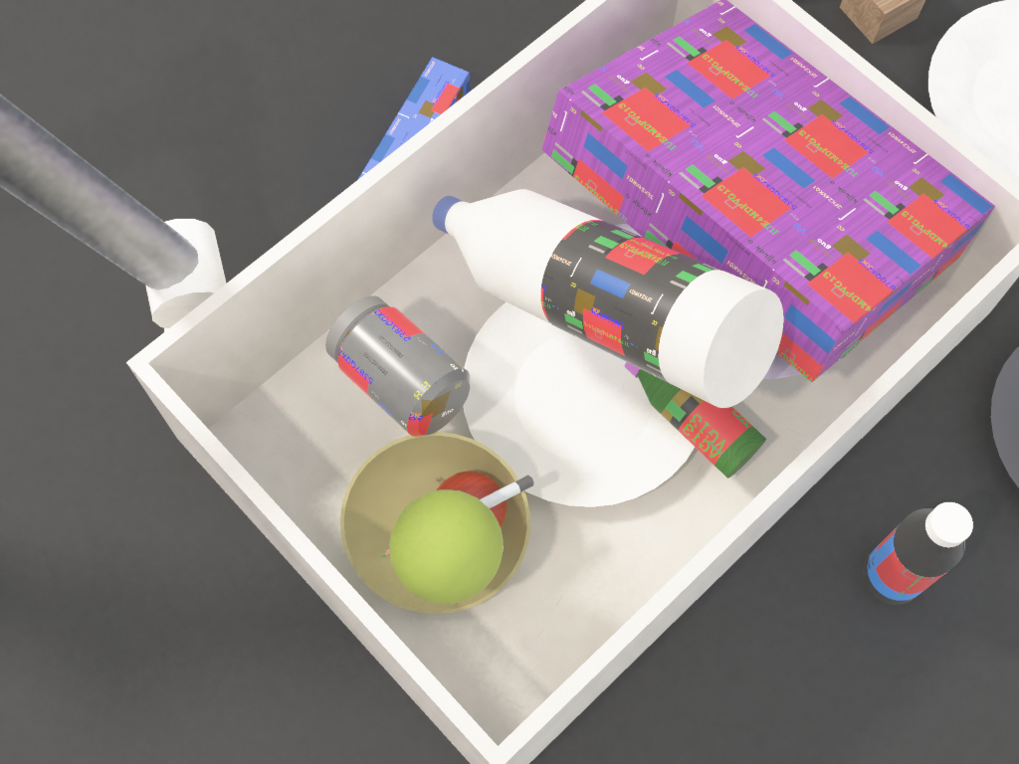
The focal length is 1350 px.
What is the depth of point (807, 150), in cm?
106.9
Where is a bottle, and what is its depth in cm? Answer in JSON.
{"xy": [704, 423], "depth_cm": 108.8}
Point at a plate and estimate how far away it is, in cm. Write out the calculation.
Position in the image: (566, 414)
Edge pixels: (480, 330), (643, 493)
Apparent span = sqrt((643 - 480)^2 + (493 - 330)^2) = 231 px
Physical span: about 20.0 cm
Distance from the camera = focal length * physical span / apparent span = 1350 * 20.0 / 231 = 116.9 cm
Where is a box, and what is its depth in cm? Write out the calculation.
Position in the image: (765, 177)
Edge pixels: (624, 54), (908, 299)
Apparent span = sqrt((908 - 624)^2 + (299 - 54)^2) = 375 px
Physical span: about 30.0 cm
Distance from the camera = focal length * physical span / apparent span = 1350 * 30.0 / 375 = 108.0 cm
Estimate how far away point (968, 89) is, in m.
1.28
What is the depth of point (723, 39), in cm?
113.1
